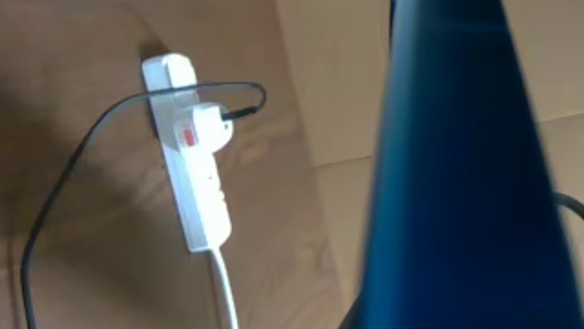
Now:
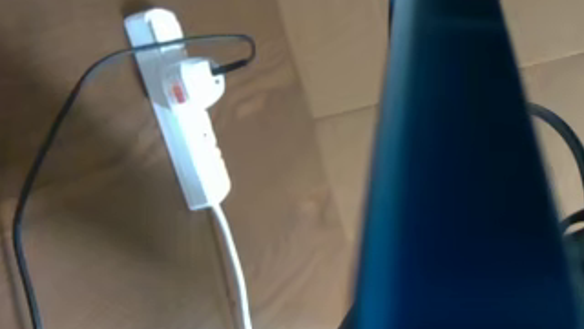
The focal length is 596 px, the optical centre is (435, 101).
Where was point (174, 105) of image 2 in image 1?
[183, 147]
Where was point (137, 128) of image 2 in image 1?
[145, 170]
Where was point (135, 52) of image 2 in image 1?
[151, 96]
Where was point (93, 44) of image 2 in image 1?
[111, 87]
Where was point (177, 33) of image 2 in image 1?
[192, 79]
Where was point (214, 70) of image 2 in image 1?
[224, 115]
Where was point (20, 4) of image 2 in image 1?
[48, 45]
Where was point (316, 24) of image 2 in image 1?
[323, 74]
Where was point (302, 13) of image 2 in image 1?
[309, 62]
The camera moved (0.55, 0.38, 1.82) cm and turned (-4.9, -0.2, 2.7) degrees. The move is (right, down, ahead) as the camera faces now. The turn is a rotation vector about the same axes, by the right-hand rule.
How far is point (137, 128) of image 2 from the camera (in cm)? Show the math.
In image 1: (145, 170)
Lens distortion: small
Corrected for the turn = (145, 170) rotated by (4.9, 0.2, -2.7) degrees = (152, 132)
Shift in x = 152 − 137 = 15 px
Pixels from centre = 152 − 435 = -283 px
Depth = (focal length × move right − pixels from centre × move ahead) / shift = (596 × 0.55 − (-283) × 1.82) / 15 = (327.8 − (-515.06)) / 15 = 842.86 / 15 = 56.2 cm
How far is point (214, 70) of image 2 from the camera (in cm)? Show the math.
In image 1: (224, 115)
Lens distortion: small
Corrected for the turn = (224, 115) rotated by (4.9, 0.2, -2.7) degrees = (226, 74)
Shift in x = 226 − 214 = 12 px
Pixels from centre = 226 − 435 = -209 px
Depth = (focal length × move right − pixels from centre × move ahead) / shift = (596 × 0.55 − (-209) × 1.82) / 12 = (327.8 − (-380.38)) / 12 = 708.18 / 12 = 59.0 cm
